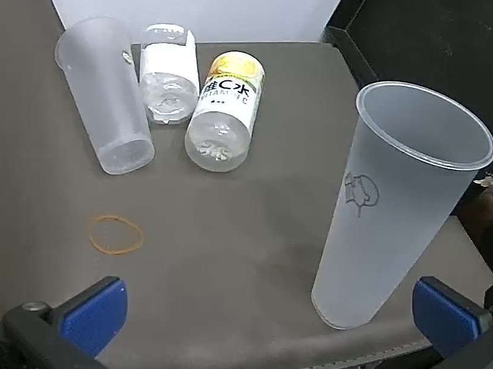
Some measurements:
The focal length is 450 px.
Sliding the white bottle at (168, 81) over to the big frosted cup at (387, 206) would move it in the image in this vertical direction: down.
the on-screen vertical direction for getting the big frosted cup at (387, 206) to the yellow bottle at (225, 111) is up
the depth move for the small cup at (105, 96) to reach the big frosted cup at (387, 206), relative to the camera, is closer
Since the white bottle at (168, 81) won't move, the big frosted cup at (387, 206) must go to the left in the image to meet it.
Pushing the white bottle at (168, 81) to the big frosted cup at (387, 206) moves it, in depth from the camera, closer
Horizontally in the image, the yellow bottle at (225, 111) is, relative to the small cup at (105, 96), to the right.
